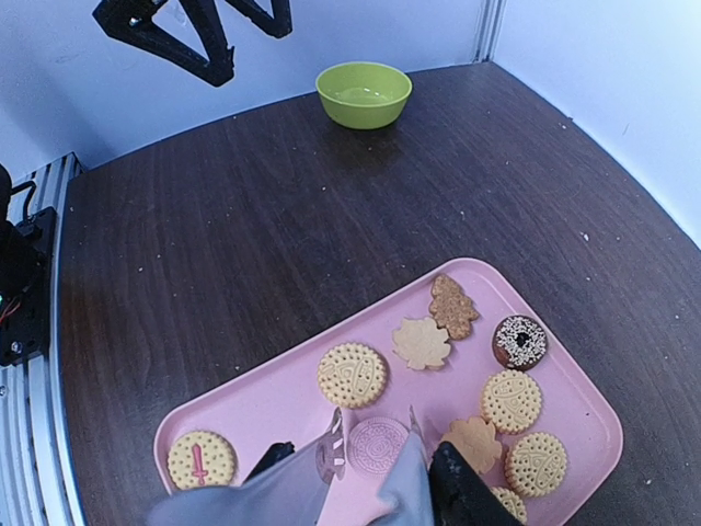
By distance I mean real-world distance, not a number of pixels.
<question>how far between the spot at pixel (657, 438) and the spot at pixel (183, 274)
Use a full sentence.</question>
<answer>The spot at pixel (657, 438) and the spot at pixel (183, 274) are 44.9 cm apart.</answer>
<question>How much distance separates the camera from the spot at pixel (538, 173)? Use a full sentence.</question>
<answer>The camera is separated from the spot at pixel (538, 173) by 39.7 cm.</answer>
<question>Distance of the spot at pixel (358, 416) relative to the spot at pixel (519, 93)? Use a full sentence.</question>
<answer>The vector from the spot at pixel (519, 93) to the spot at pixel (358, 416) has a length of 52.5 cm.</answer>
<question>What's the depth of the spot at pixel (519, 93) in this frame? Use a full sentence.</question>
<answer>The distance between the lens and the spot at pixel (519, 93) is 50.9 cm.</answer>
